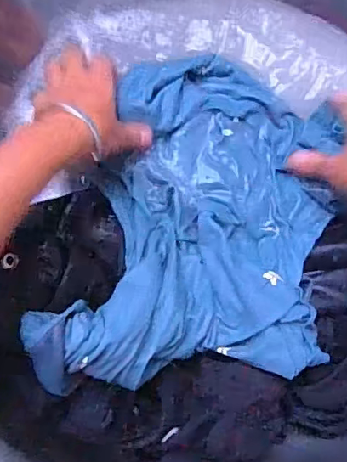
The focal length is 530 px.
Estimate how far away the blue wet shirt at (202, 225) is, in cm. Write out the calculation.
Edges: (142, 63), (142, 384)
Actual size: about 27.7 cm
Size in pixels = 384 - 63 = 321 px
Depth = focal length * actual size / size in pixels = 530 * 27.7 / 321 = 45.7 cm
